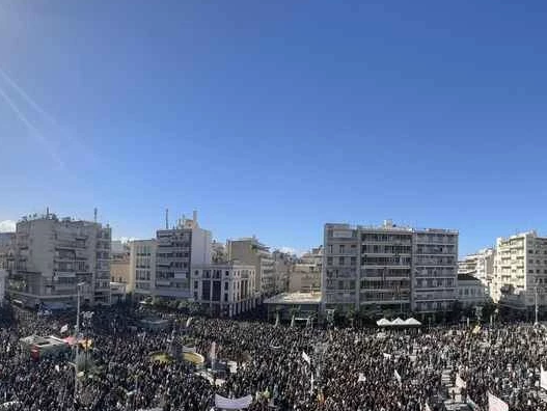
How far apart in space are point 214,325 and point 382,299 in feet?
80.5

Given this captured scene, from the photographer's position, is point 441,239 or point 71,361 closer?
point 71,361

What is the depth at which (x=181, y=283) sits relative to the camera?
222 feet

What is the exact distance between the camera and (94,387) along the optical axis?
21.1m

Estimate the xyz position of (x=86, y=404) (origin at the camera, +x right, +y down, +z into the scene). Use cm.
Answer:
(-767, 844, 1883)

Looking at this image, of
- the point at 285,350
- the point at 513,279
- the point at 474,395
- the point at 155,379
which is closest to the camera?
the point at 474,395

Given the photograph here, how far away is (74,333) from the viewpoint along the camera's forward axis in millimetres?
34723

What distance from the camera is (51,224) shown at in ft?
210

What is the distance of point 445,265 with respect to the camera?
60.8 m

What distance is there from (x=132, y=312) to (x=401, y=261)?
3457 centimetres

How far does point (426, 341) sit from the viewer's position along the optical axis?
3595 cm

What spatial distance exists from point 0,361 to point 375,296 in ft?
137

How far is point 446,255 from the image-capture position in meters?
61.0

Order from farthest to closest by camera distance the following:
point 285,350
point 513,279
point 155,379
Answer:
point 513,279 → point 285,350 → point 155,379

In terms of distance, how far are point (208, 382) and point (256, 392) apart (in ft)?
10.3

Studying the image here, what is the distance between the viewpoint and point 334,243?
5688cm

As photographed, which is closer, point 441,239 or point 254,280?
point 441,239

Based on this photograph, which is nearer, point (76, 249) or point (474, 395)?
point (474, 395)

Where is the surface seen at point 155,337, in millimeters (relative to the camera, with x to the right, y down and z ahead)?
(-9194, 10787, 35631)

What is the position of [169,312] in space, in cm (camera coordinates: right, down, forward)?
(-1291, 1415, 5734)

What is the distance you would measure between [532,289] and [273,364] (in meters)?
59.8

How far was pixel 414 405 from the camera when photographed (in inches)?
680

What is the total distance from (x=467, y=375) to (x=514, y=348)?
548 inches
